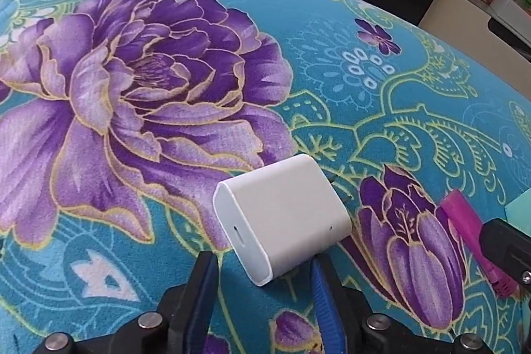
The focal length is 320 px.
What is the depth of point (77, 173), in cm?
12.8
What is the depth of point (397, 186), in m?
0.17
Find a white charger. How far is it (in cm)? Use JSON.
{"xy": [279, 213], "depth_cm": 11.8}
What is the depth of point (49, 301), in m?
0.10
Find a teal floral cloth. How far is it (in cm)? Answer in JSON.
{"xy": [46, 138], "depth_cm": 13.2}
